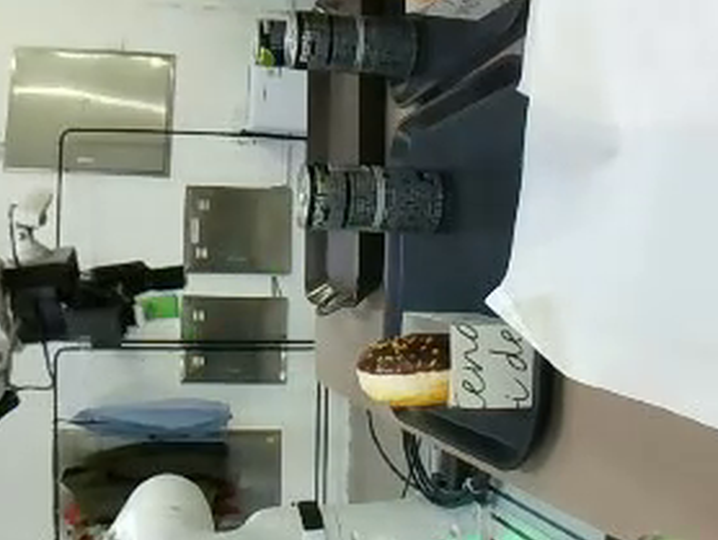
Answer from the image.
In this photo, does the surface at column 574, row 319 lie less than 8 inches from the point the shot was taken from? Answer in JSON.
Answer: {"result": false}
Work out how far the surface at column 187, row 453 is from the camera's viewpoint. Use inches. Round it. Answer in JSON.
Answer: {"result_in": 138}
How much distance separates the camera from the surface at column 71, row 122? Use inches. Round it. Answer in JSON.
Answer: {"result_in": 140}
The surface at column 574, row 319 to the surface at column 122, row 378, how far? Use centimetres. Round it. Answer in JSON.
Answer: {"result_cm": 324}
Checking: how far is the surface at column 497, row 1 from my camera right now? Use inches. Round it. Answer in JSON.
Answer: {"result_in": 23}
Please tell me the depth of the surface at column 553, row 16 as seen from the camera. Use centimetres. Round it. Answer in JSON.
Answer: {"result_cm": 46}
